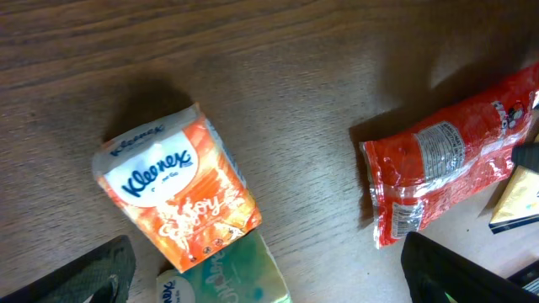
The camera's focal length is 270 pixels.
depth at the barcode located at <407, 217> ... 21.0 cm
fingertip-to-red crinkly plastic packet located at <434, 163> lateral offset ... Right by 11.3 cm
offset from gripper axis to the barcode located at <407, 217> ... Right by 10.6 cm, then down by 6.5 cm
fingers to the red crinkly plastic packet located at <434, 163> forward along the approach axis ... 9.2 cm
